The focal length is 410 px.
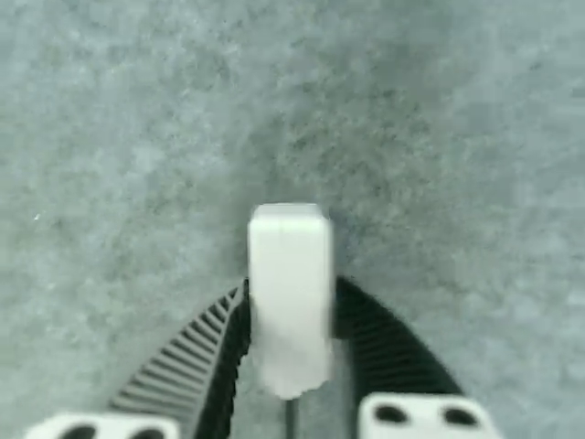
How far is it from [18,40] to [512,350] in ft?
0.611

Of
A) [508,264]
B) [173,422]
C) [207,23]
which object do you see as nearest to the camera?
[173,422]

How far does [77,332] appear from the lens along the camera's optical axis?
0.130 metres

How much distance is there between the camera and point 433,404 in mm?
74

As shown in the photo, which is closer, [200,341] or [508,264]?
[200,341]

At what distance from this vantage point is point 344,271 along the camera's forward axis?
0.450ft

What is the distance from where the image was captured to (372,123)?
131 mm

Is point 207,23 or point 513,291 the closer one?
point 207,23

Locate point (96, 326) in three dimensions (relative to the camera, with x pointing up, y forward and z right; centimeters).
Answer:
(-3.5, 13.1, -5.8)

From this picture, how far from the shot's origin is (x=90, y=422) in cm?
6.9

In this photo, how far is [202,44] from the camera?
4.75 inches

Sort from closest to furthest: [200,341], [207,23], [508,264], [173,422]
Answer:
[173,422] → [200,341] → [207,23] → [508,264]

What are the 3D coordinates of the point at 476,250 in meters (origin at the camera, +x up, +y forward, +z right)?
(-0.012, 0.142, 0.066)

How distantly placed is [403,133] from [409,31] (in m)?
0.030

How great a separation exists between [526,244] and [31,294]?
16.2cm

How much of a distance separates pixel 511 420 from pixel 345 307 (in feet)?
0.323

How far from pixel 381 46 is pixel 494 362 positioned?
0.382ft

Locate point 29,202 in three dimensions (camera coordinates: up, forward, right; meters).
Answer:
(0.004, 0.122, -0.074)

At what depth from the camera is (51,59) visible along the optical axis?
0.116m

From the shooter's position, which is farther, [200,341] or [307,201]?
[307,201]

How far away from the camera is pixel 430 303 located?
0.469ft

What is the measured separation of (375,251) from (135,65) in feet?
0.304

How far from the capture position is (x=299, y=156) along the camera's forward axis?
129 millimetres
